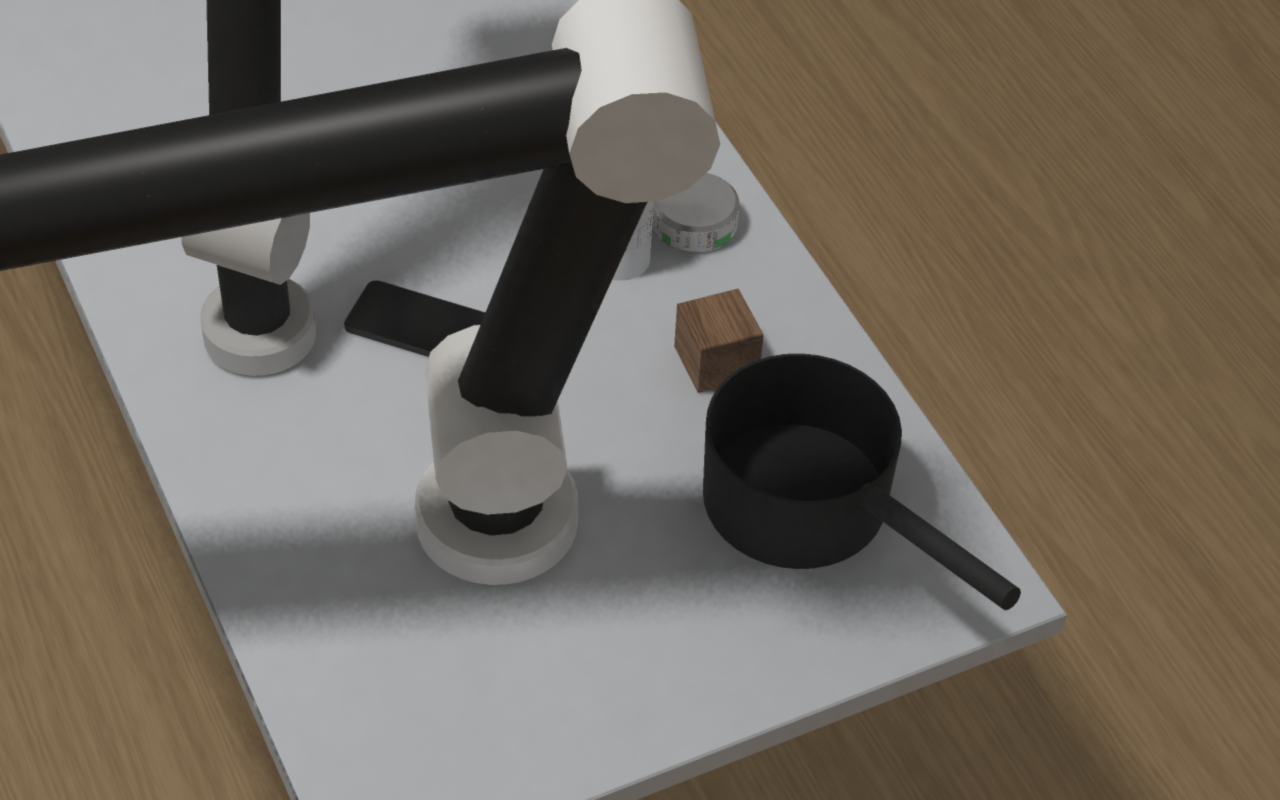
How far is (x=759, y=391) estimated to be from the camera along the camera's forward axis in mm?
2169

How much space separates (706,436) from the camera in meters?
2.09

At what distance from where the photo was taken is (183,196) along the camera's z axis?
1.74 meters

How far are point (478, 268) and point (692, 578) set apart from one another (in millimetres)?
417

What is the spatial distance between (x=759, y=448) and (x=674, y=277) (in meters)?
0.23

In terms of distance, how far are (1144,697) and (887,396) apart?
89.3 cm

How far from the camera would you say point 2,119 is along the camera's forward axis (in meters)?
2.45

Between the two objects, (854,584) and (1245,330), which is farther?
(1245,330)

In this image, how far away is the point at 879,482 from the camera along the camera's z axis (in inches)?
81.06

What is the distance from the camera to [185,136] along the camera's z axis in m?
1.74

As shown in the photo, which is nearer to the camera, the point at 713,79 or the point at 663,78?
the point at 663,78

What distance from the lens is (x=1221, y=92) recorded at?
3.55m

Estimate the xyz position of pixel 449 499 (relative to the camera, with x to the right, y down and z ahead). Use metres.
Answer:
(-0.158, 0.082, 2.006)

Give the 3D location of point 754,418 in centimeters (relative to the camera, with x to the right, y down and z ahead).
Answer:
(10.4, 1.7, 219.5)

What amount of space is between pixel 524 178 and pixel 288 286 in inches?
11.31

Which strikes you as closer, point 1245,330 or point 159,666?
point 159,666

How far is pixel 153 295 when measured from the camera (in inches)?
90.41
